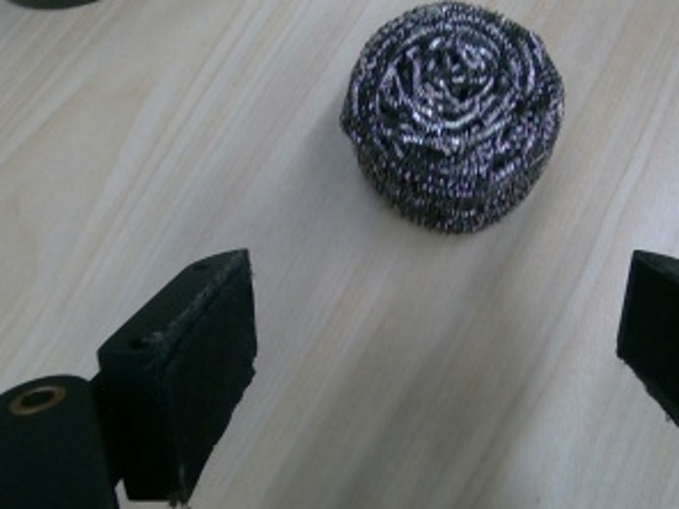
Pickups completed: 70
In the actual world, the spot at column 308, row 58 is how far from the scourer at column 455, row 113?
Just about 0.072 metres.
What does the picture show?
A round metallic scourer sits between and beyond the two dark jaws of a gripper.
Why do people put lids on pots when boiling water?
A lid traps heat so the water boils sooner.
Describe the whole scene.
A coiled, shiny metal scourer rests on a light wood-grain surface near the top of the view. Two black gripper jaws reach in from the left and right, with nothing held between them. Part of a dark object shows at the top left corner.
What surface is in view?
It is a pale surface with a wood-grain pattern.
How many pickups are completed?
70 pickups.
